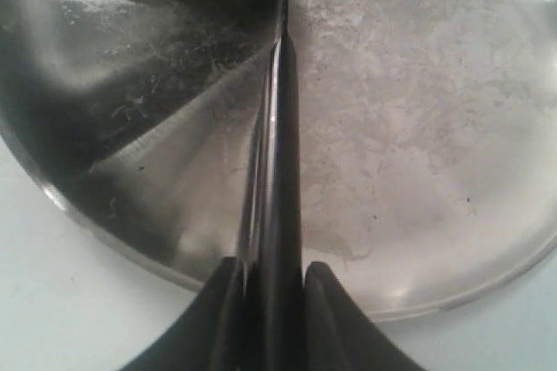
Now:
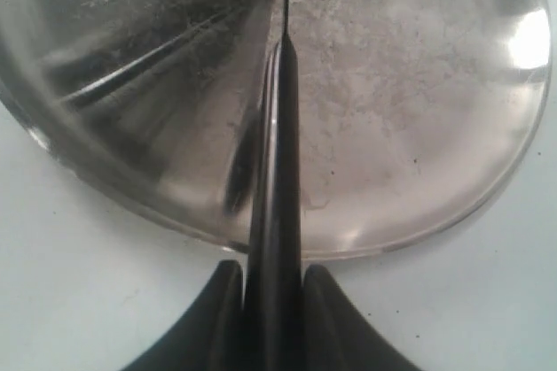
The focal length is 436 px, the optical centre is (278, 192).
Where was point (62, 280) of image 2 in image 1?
[78, 352]
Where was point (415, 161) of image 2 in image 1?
[469, 200]
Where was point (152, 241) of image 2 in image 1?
[177, 304]
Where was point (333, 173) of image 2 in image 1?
[375, 218]
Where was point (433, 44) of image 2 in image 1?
[479, 70]
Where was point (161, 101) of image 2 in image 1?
[185, 148]
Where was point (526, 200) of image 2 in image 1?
out of view
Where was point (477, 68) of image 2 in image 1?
[532, 93]
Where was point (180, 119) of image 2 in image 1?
[205, 167]
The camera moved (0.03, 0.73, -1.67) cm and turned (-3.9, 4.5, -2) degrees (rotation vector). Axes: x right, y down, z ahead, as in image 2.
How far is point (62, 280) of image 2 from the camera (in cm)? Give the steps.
In image 1: (78, 352)
Lens distortion: small
Corrected for the turn = (78, 352) rotated by (3.9, -4.5, 2) degrees = (35, 317)
Shift in y = 317 − 280 = 37 px
Pixels from centre = 317 − 192 = 125 px
Depth = (focal length × move down − pixels from centre × move ahead) / shift = (436 × 0.73 − 125 × (-1.67)) / 37 = (318.28 − (-208.75)) / 37 = 527.03 / 37 = 14.2 cm
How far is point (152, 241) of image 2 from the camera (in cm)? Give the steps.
In image 1: (177, 304)
Lens distortion: small
Corrected for the turn = (177, 304) rotated by (3.9, -4.5, 2) degrees = (139, 271)
Shift in y = 271 − 241 = 30 px
Pixels from centre = 271 − 192 = 79 px
Depth = (focal length × move down − pixels from centre × move ahead) / shift = (436 × 0.73 − 79 × (-1.67)) / 30 = (318.28 − (-131.93)) / 30 = 450.21 / 30 = 15.0 cm
